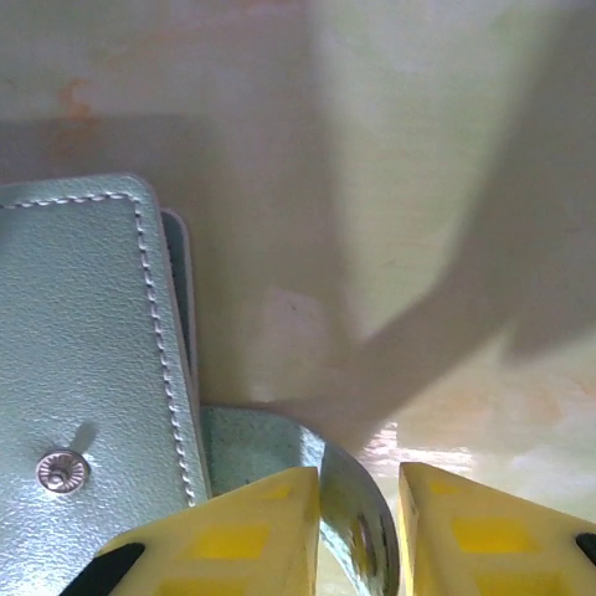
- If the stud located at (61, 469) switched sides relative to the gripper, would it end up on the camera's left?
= no
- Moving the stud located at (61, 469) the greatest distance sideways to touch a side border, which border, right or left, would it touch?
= right
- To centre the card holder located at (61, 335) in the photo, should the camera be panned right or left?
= left
